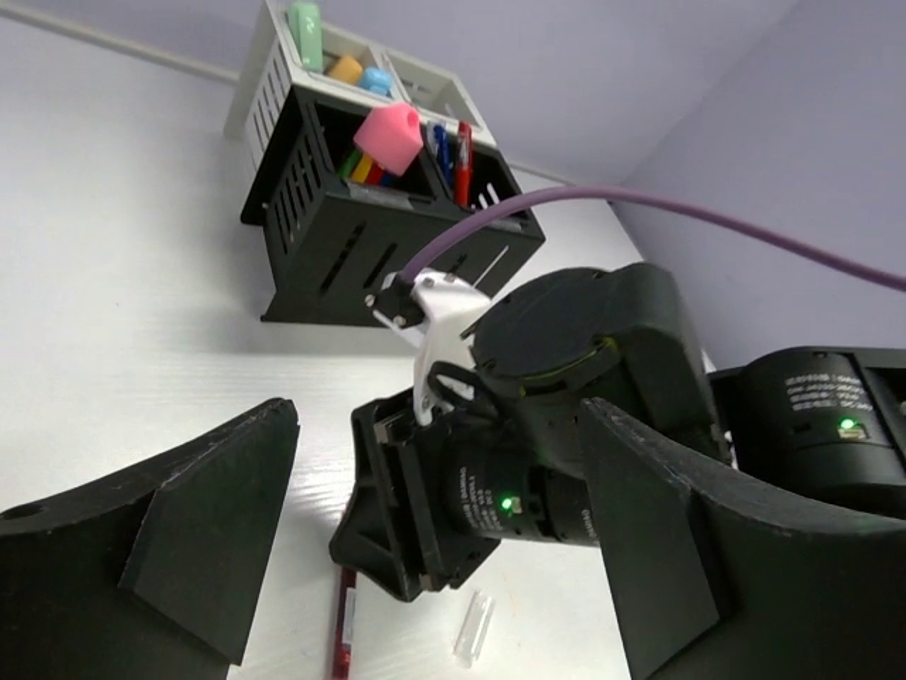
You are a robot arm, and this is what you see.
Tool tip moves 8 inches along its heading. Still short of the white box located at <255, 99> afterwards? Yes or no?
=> yes
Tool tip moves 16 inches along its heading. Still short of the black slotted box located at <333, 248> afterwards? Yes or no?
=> no
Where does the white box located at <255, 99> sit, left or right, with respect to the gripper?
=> left
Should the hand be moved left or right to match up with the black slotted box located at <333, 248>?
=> left
